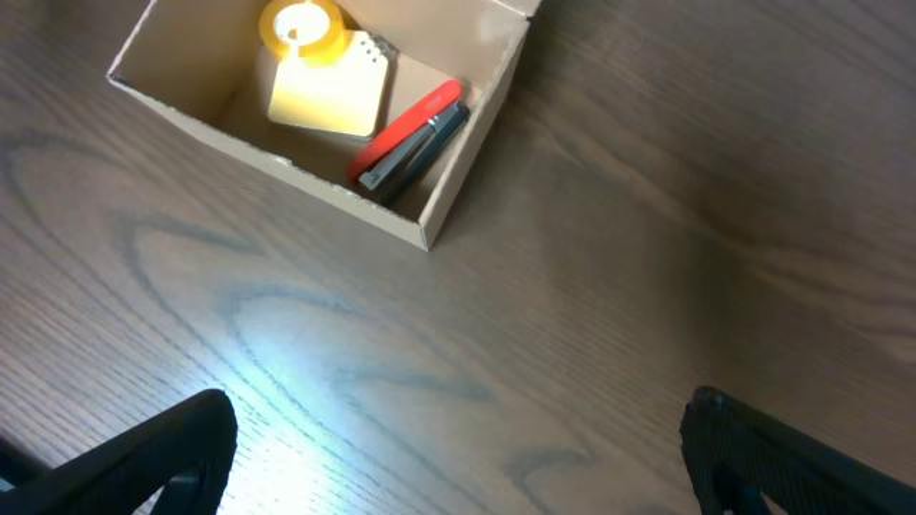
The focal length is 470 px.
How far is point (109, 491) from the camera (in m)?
0.06
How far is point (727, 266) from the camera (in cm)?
34.5
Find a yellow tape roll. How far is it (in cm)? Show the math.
Location: (304, 33)
Edges: (259, 32), (347, 32)
Span in the image = 347 − 259 = 88 px
Actual span ≈ 6.0 cm
Depth = focal length × actual span ÷ span in the image = 470 × 6.0 ÷ 88 = 32.0 cm
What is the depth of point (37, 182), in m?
0.34
